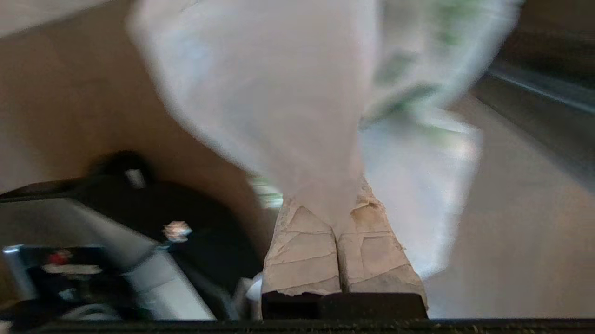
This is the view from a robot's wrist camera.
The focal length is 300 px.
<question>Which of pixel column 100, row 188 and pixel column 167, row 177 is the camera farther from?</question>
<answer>Pixel column 167, row 177</answer>
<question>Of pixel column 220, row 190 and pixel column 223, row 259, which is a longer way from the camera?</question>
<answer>Pixel column 220, row 190</answer>
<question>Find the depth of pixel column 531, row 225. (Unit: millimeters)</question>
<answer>599 millimetres</answer>
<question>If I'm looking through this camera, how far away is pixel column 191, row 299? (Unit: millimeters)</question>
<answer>514 millimetres</answer>
